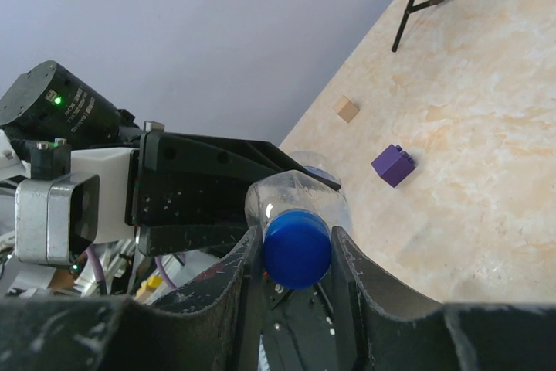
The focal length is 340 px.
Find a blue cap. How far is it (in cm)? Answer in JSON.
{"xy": [296, 239], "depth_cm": 12.9}
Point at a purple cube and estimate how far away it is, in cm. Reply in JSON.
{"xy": [394, 164], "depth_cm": 41.6}
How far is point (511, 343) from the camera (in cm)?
3.2
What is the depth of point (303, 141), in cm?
67.9
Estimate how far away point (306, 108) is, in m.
0.791
